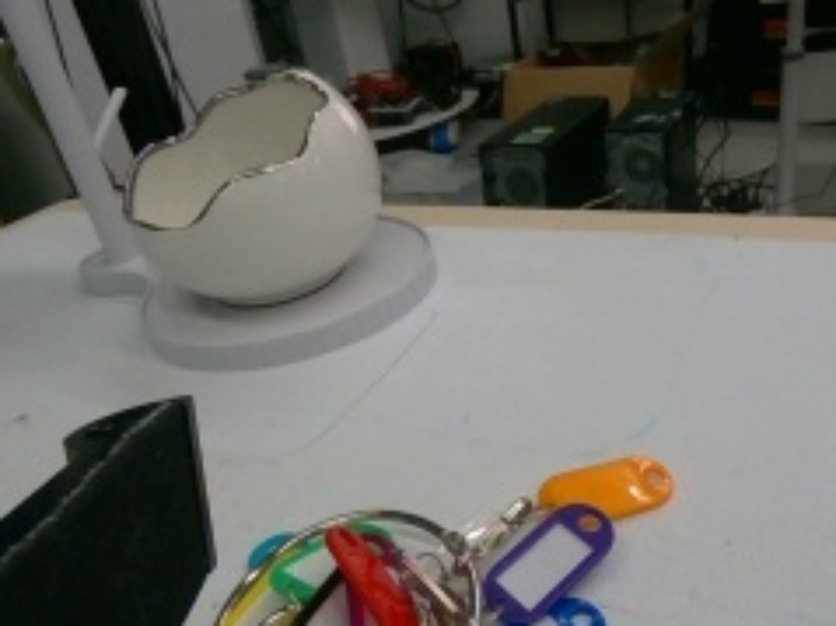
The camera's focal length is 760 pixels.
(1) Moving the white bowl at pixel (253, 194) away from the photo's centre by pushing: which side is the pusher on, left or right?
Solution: Right.
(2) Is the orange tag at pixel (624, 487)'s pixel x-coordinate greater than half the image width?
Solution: Yes.
